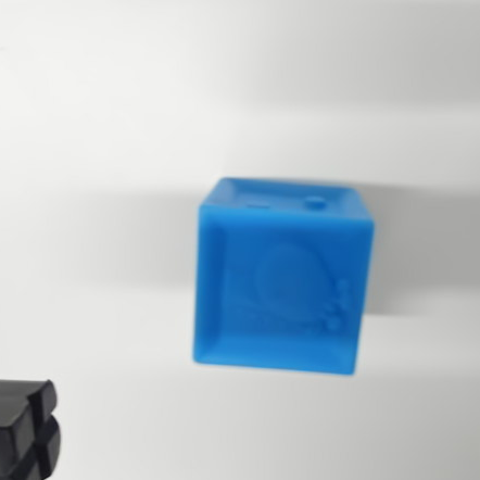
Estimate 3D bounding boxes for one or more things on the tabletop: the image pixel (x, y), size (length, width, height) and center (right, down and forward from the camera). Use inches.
- blue plastic cube: [282, 267], [2.0, 2.0, 2.1], [0.6, 0.4, 7.6] in

